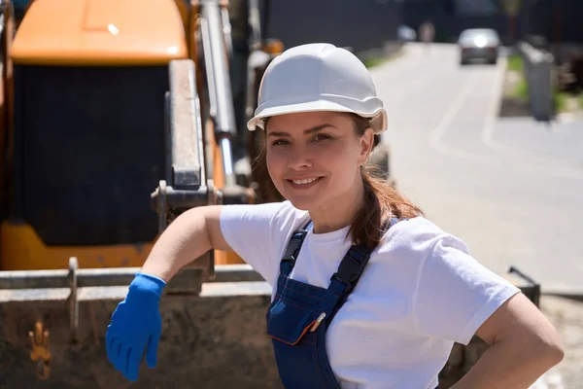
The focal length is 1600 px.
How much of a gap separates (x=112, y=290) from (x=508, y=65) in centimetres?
6635

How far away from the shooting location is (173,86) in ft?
26.7

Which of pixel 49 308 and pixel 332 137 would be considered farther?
pixel 49 308

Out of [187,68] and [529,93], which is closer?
[187,68]

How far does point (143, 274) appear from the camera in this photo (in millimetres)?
4842

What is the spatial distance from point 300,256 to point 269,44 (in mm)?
10794

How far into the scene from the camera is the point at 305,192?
4.29 m

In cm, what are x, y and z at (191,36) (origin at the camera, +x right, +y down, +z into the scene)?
(-66, -104, 1053)

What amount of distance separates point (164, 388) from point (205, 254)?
29.6 inches

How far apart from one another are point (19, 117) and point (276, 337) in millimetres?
4593

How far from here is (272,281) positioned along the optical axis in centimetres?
507

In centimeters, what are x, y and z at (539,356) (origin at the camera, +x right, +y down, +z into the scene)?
(57, 37, 366)

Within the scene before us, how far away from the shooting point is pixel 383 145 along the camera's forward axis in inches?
496

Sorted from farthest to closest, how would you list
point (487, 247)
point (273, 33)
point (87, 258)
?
1. point (273, 33)
2. point (487, 247)
3. point (87, 258)

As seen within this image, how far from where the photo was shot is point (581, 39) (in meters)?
75.1

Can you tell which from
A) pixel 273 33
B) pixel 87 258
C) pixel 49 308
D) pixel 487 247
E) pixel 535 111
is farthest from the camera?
pixel 273 33

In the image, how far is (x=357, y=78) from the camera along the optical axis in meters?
4.30

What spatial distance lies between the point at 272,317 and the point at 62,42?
15.3 ft

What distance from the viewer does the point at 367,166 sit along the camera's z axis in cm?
490

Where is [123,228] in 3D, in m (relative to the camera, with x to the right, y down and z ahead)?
(-0.90, 0.18, 8.53)

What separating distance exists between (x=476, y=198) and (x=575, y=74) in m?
24.3

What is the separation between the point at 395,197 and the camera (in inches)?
179

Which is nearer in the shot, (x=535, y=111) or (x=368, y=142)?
(x=368, y=142)
